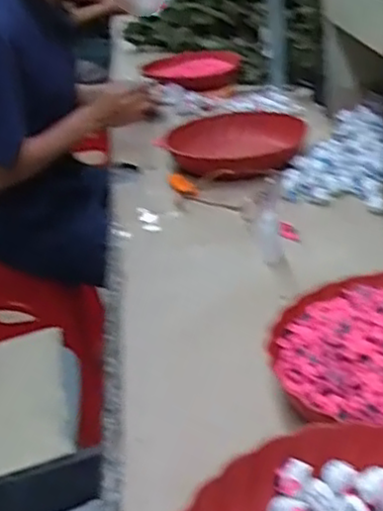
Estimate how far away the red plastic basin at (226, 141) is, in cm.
121.8
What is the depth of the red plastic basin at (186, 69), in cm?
172.0
